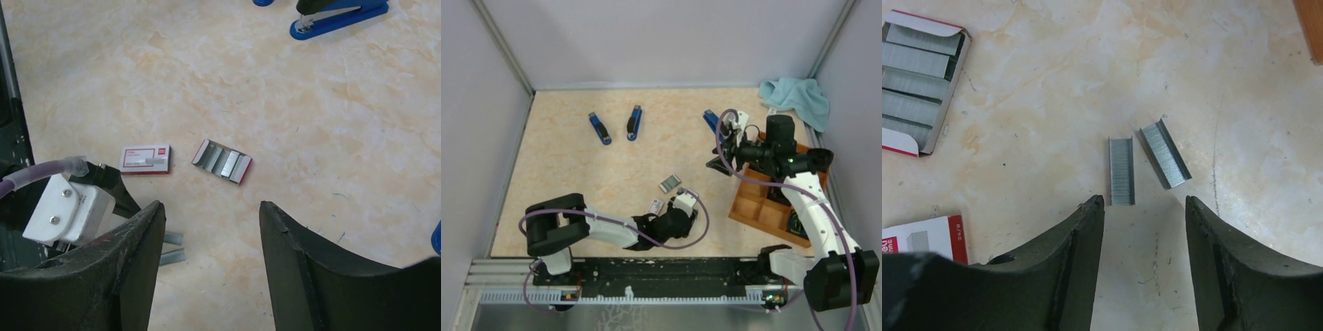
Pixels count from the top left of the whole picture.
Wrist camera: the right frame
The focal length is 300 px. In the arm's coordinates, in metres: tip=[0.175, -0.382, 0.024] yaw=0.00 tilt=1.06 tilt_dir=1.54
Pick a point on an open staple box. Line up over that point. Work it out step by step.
Open staple box: at (909, 83)
Where the gripper would land: (1143, 205)
Gap right in the image ≈ -0.122 m
Gap up in the image ≈ 0.061 m
Image right, in the arm's axes = (cos(yaw), sin(yaw)) = (cos(0.00), sin(0.00)) = (1.000, 0.000)
Image up, in the arm's axes = (-sin(yaw), cos(yaw)) = (0.000, 1.000)
Move = gap right · image right + gap up · image up = -0.122 · (1.000, 0.000) + 0.061 · (0.000, 1.000) = (-0.122, 0.061) m
Target = tip + move = (0.175, -0.382) + (-0.122, 0.061) = (0.053, -0.321) m
Distance to move = √((-0.122)² + 0.061²) = 0.136 m
Lined up to begin with (within 0.02 m)? 0.136 ≥ 0.02, so no
